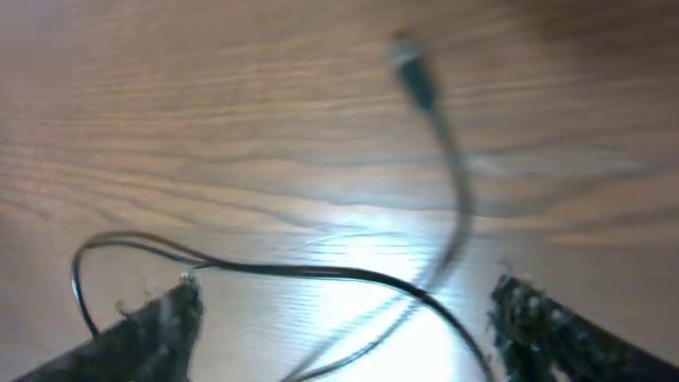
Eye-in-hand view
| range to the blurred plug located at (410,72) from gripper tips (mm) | 154 |
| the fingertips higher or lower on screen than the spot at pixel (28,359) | higher |
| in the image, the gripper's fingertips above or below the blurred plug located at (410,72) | below |
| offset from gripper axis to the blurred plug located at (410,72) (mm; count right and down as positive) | (42, -50) |
